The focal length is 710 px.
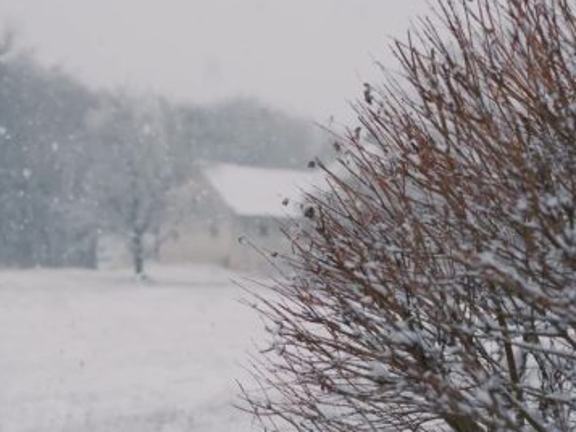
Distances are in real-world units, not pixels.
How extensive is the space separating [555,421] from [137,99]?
148 feet

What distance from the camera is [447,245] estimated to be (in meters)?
3.06

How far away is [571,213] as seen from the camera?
8.81 ft

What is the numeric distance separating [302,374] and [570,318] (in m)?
1.45

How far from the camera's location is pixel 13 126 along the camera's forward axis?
47.4m

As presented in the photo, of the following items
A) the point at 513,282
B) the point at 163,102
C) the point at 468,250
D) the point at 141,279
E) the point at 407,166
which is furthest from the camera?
the point at 163,102

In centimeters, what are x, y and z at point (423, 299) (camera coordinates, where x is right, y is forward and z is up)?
(60, 321, -37)

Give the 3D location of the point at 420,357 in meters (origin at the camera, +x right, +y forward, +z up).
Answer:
(0.55, 3.03, -0.59)

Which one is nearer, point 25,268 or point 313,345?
point 313,345

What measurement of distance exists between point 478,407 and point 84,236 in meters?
44.6

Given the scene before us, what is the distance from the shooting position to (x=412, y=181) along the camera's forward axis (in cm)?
337

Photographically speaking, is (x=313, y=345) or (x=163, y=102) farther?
(x=163, y=102)

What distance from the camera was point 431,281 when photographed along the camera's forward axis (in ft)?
9.57

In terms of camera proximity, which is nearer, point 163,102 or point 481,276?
point 481,276

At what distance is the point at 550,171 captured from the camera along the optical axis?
9.34ft

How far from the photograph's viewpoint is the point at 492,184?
2933 millimetres

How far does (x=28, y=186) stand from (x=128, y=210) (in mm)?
10421

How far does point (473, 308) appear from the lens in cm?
307

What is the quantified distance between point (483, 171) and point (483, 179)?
0.44 ft

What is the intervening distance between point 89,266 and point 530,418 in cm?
4820

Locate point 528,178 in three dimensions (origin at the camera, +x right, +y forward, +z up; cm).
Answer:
(88, 265, 14)

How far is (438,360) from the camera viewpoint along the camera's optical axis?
2952mm

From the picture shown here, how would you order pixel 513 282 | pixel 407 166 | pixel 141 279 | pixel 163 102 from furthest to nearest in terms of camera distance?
pixel 163 102 > pixel 141 279 > pixel 407 166 > pixel 513 282
